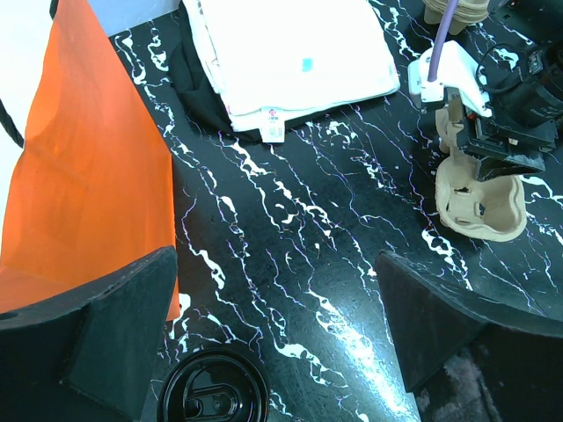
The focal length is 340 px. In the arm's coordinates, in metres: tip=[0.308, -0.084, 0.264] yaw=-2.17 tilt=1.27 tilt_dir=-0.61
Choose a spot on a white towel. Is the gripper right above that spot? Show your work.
White towel: pixel (303, 57)
Spot straight below the gripper: (275, 319)
Offset right in the image ≈ 0.035 m
Offset up in the image ≈ 0.348 m
Image right, in the arm's axes = (cos(yaw), sin(yaw)) = (cos(-2.17), sin(-2.17)) = (-0.564, -0.826)
Image up, in the arm's axes = (-sin(yaw), cos(yaw)) = (0.826, -0.564)
Move = offset right · image right + offset up · image up = 0.035 · (-0.564, -0.826) + 0.348 · (0.826, -0.564) = (0.268, -0.225) m
Goal = tip + move = (0.308, -0.084) + (0.268, -0.225) = (0.576, -0.309) m
Distance to move = √(0.268² + (-0.225)²) = 0.350 m
Lined up (within 0.02 m)? 0.350 ≥ 0.02, so no
